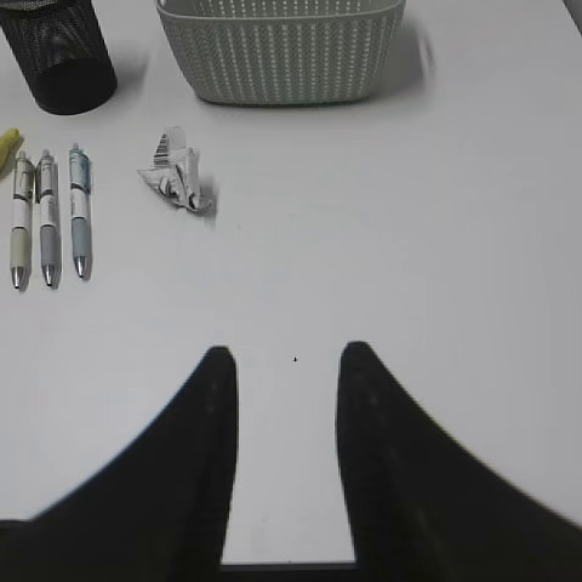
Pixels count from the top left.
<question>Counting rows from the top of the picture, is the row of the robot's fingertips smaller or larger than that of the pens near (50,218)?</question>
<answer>Larger.</answer>
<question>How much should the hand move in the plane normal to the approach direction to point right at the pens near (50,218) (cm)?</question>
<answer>17.4 cm left, 8.0 cm down.</answer>
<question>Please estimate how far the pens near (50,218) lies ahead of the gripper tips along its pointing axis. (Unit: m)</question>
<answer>About 0.332 m.</answer>
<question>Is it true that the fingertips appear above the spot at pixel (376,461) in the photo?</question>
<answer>Yes.</answer>
